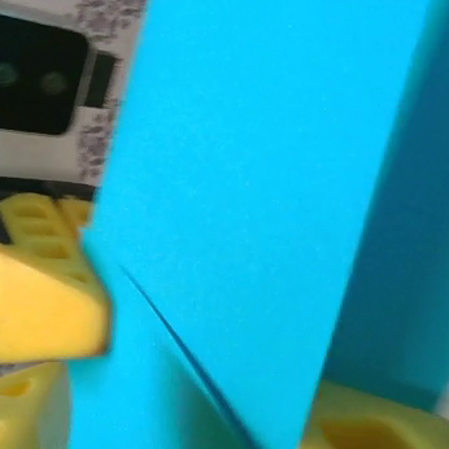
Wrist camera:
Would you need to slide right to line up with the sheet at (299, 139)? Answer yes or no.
Yes.
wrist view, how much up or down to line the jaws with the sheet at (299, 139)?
4.7 centimeters up.
